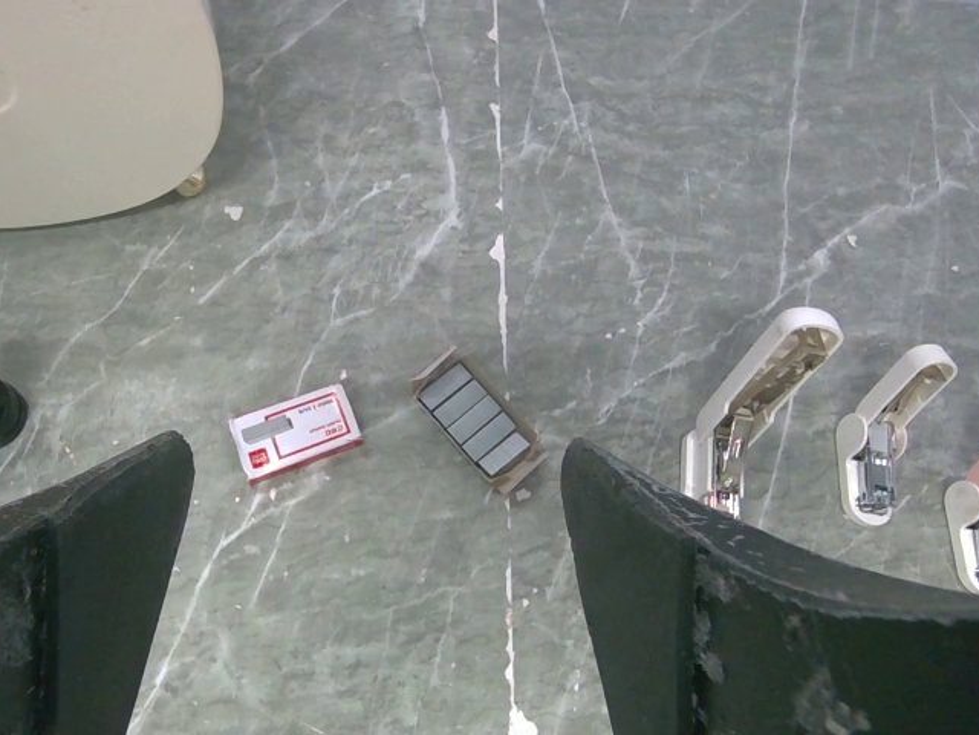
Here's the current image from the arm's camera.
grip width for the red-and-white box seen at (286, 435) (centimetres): 3.8
